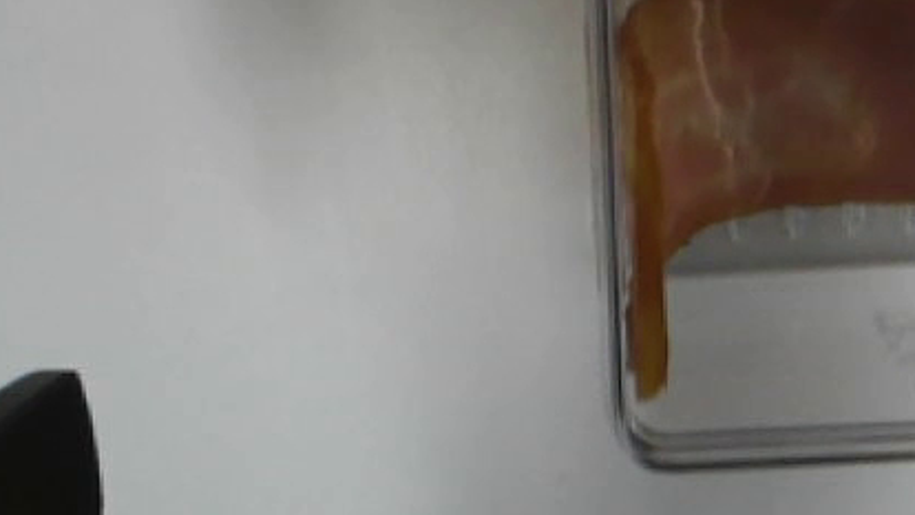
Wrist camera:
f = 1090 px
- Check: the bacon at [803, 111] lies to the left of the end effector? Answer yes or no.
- no
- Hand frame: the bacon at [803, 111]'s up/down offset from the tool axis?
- Looks like 9 mm up.
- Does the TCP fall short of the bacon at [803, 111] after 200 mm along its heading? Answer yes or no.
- no
